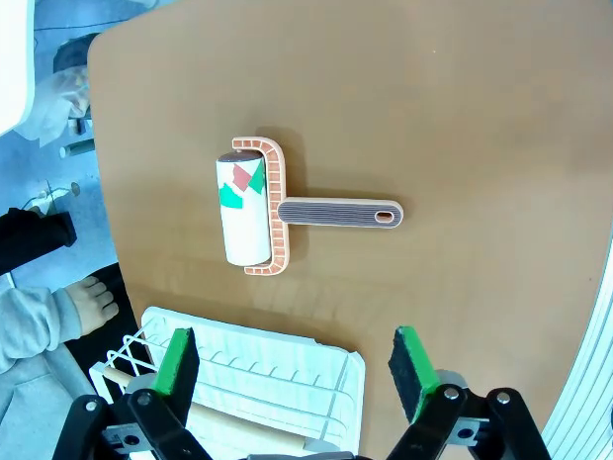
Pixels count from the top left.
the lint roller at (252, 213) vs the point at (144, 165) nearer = lint roller at (252, 213)
